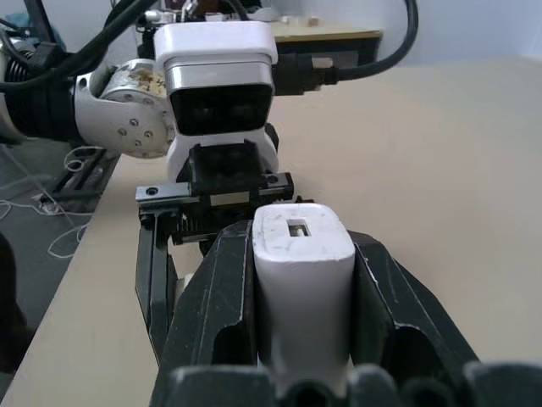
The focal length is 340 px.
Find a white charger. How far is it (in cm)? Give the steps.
Position in the image: (301, 243)
Endpoints: (262, 300), (350, 299)
Span in the image = sqrt((350 - 262)^2 + (300 - 299)^2) = 88 px
Real span ≈ 1.9 cm
Distance from the camera = focal length * real span / span in the image = 340 * 1.9 / 88 = 7.3 cm
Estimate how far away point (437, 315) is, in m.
0.061
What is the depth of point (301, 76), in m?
0.155
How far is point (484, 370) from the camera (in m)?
0.047
